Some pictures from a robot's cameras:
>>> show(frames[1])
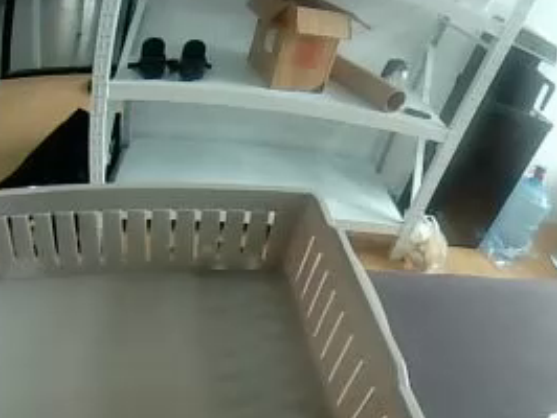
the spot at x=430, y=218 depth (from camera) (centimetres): 165
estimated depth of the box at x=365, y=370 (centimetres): 25
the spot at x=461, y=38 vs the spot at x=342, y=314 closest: spot at x=342, y=314
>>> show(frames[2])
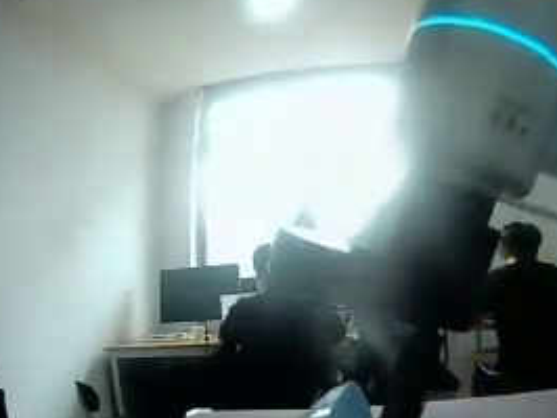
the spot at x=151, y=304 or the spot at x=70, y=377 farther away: spot at x=151, y=304
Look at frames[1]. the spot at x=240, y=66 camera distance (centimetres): 144
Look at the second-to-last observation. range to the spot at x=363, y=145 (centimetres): 197
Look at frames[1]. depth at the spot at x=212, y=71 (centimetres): 133
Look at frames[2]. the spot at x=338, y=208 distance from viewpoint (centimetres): 277
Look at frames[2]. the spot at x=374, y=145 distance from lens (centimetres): 278
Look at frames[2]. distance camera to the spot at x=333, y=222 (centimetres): 276
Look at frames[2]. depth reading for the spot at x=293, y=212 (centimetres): 285
